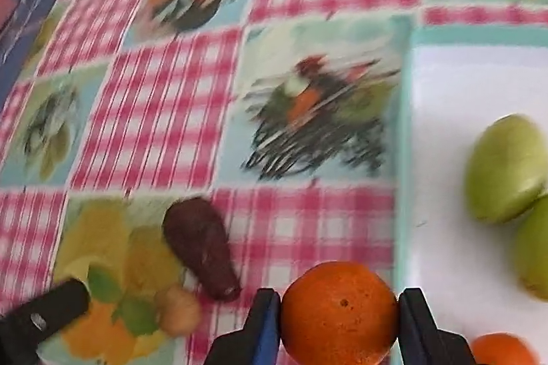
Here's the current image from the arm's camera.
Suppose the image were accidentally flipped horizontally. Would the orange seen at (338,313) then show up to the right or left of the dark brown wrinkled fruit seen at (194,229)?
Left.

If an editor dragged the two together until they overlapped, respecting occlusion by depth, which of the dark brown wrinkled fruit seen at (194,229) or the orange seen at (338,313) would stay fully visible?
The orange.

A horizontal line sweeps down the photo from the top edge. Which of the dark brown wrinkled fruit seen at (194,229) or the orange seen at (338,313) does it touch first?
The dark brown wrinkled fruit.

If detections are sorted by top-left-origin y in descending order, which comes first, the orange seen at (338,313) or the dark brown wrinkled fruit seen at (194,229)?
The orange.

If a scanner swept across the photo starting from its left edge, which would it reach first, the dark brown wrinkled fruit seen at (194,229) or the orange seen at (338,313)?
The dark brown wrinkled fruit.

